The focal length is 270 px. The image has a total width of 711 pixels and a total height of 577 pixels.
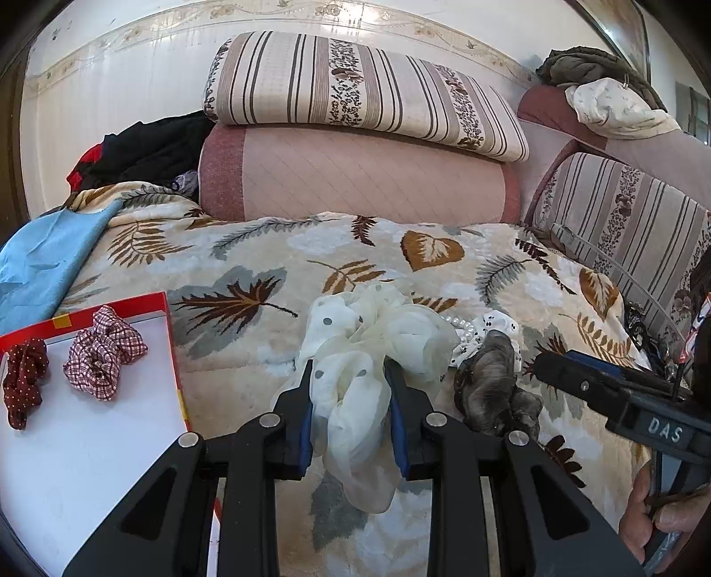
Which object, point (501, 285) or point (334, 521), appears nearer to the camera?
point (334, 521)

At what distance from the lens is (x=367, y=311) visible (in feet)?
0.431

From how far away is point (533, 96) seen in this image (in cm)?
61.7

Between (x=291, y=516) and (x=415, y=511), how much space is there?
0.266 feet

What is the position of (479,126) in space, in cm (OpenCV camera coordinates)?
(27.6, -37.8, 47.1)

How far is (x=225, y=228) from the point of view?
410 mm

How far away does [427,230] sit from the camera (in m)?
0.521

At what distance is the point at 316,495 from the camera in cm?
14.3

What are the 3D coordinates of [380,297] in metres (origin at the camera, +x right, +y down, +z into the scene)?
(0.014, 0.000, 0.141)

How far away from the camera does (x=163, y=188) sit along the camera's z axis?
42.2cm

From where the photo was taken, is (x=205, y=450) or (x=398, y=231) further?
(x=398, y=231)

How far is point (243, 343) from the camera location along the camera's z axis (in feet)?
0.762

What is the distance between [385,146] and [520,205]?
45.4 centimetres

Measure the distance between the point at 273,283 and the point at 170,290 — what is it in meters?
0.128

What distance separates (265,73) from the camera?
353mm

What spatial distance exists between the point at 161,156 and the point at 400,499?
2.354ft

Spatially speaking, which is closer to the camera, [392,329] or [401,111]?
[392,329]
